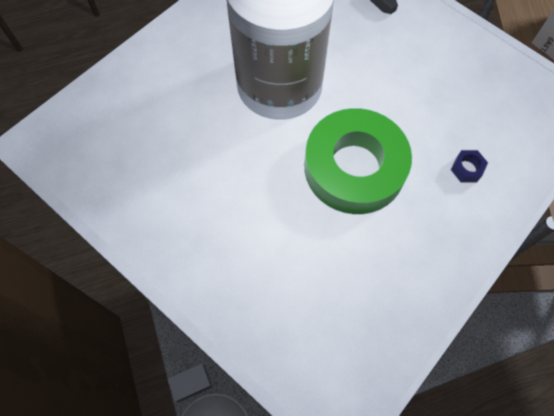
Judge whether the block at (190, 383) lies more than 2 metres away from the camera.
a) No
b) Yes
a)
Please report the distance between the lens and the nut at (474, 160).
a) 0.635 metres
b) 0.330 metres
b)
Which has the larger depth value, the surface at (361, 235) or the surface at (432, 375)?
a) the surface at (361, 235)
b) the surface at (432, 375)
b)
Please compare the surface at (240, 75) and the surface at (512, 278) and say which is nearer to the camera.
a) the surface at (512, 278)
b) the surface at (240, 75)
b)
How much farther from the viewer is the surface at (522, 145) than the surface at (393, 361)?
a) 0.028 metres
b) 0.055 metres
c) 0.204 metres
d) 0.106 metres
b)
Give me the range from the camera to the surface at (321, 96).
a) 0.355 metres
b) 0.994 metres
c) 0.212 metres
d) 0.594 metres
a)
